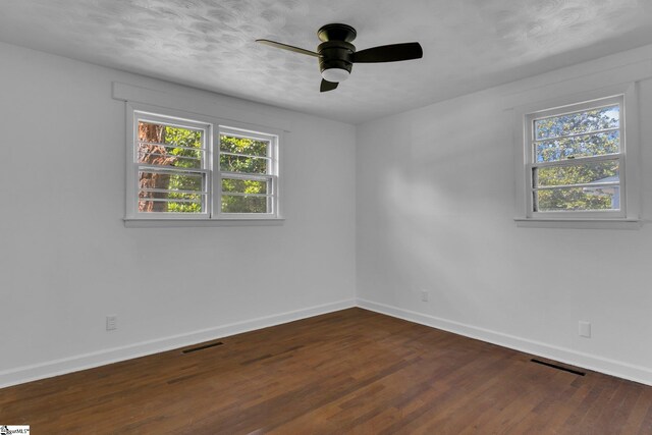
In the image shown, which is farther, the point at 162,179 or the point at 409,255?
the point at 409,255

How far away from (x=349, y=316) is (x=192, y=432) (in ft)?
9.10

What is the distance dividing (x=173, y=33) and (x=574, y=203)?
362cm

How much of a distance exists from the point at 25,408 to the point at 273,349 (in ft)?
6.12

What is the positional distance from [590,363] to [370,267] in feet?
8.68

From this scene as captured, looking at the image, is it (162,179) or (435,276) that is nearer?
(162,179)

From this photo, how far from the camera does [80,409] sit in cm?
242

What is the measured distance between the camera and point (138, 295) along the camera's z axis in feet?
11.1

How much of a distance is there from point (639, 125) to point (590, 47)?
74cm

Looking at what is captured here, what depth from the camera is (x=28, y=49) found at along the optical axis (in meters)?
2.87

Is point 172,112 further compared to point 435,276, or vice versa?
point 435,276

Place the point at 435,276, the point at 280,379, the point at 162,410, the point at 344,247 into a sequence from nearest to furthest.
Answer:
the point at 162,410 → the point at 280,379 → the point at 435,276 → the point at 344,247

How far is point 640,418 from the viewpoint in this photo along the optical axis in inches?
91.1

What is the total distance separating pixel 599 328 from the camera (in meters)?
3.05

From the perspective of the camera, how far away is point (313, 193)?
15.8 ft

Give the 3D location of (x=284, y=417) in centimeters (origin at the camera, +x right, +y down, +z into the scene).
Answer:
(-27, 130, 233)

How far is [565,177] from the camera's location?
331 centimetres

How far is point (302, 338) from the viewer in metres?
3.84

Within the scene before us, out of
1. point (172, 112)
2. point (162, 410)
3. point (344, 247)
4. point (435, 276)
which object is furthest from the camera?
point (344, 247)

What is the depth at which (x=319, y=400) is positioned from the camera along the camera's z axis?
253 centimetres

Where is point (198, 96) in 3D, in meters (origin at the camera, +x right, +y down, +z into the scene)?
(-1.34, -1.27, 3.75)

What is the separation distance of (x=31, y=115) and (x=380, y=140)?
3748 millimetres

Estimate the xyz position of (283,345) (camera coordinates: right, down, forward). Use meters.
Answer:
(-0.43, 1.30, 3.62)
